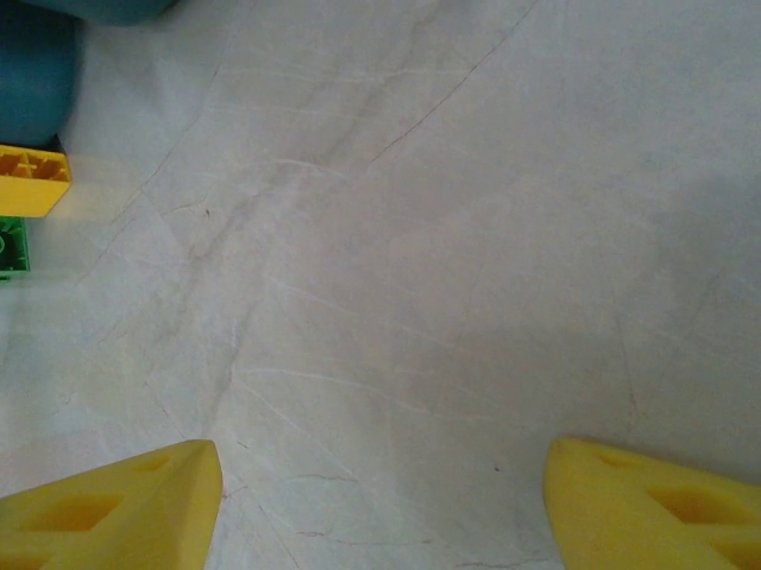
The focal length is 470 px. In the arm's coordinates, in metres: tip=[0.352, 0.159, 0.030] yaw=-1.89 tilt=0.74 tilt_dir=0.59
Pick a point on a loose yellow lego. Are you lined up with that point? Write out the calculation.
Loose yellow lego: at (30, 178)
Spot straight below the gripper: (430, 434)
Offset right in the picture ≈ -0.184 m
Offset up in the picture ≈ 0.080 m
Picture right, in the arm's axes = (cos(yaw), sin(yaw)) = (cos(-1.89), sin(-1.89)) = (-0.314, -0.949)
Picture up, in the arm's axes = (-sin(yaw), cos(yaw)) = (0.949, -0.314)
Move = offset right · picture right + offset up · picture up = -0.184 · (-0.314, -0.949) + 0.080 · (0.949, -0.314) = (0.134, 0.149) m
Goal = tip + move = (0.352, 0.159) + (0.134, 0.149) = (0.486, 0.308) m
Distance to move = √(0.134² + 0.149²) = 0.200 m
Lined up (within 0.02 m)? 0.200 ≥ 0.02, so no
